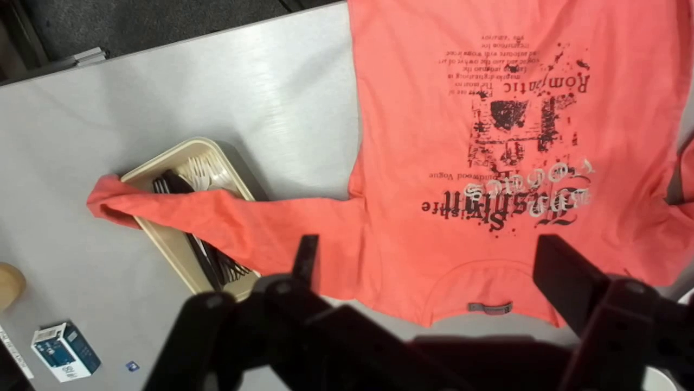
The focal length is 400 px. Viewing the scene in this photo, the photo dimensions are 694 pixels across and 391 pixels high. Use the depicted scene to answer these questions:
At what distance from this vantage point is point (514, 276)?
57.1 centimetres

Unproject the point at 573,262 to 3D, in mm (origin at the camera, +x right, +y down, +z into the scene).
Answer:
(75, 22, 132)

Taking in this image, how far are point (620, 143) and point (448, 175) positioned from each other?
0.21 m

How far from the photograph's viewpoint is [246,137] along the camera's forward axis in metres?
0.51

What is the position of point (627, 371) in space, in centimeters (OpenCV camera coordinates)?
(5.3, 3.3, 7.6)

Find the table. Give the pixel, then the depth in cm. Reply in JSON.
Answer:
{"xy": [293, 108], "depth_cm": 49.6}

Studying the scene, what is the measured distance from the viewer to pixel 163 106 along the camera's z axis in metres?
0.50

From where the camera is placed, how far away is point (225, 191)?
47.9 centimetres

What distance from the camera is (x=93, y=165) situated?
535 millimetres

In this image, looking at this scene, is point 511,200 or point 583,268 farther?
point 511,200

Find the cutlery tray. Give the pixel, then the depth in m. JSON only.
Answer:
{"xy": [173, 244], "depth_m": 0.544}

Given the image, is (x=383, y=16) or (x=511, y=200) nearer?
(x=383, y=16)

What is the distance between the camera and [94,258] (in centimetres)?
60.4

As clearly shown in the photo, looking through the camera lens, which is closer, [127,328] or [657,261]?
[657,261]

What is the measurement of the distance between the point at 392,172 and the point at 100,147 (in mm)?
386

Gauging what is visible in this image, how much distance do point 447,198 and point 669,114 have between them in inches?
10.89

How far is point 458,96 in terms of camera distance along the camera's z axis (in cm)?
47.8

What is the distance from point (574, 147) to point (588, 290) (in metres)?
0.43

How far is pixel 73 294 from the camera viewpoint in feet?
2.08
